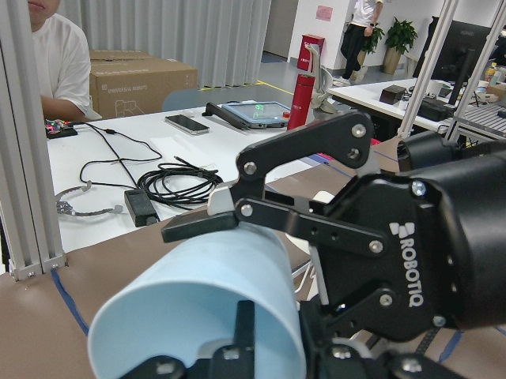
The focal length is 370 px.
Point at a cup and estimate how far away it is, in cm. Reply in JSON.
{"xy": [176, 309], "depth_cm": 17.3}
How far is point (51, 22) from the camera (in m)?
1.273
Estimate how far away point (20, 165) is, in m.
0.432
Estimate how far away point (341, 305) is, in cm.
16.9
